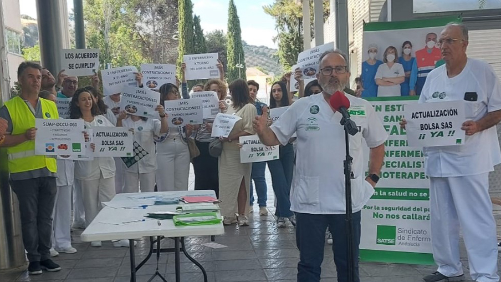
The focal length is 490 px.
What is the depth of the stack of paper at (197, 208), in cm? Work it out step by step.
Edges: (176, 209), (219, 206)
Actual size across the line of sight ≈ 30.7 cm
Size in the image = √((219 - 176)² + (209 - 206)²) = 43 px
Depth = focal length · actual size / size in the image = 490 · 30.7 / 43 = 349.8 cm
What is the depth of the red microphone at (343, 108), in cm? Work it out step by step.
Edges: (334, 92), (357, 132)
Actual size across the line of sight ≈ 26.6 cm
Size in the image = √((357 - 334)² + (132 - 92)²) = 46 px
Depth = focal length · actual size / size in the image = 490 · 26.6 / 46 = 283.3 cm
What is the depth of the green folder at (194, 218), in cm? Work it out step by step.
Edges: (172, 221), (221, 217)
Actual size across the line of sight ≈ 31.1 cm
Size in the image = √((221 - 172)² + (221 - 217)²) = 49 px
Depth = focal length · actual size / size in the image = 490 · 31.1 / 49 = 311.0 cm
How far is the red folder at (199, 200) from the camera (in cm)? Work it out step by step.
Edges: (180, 200), (217, 199)
Actual size across the line of sight ≈ 29.0 cm
Size in the image = √((217 - 180)² + (200 - 199)²) = 37 px
Depth = focal length · actual size / size in the image = 490 · 29.0 / 37 = 384.1 cm
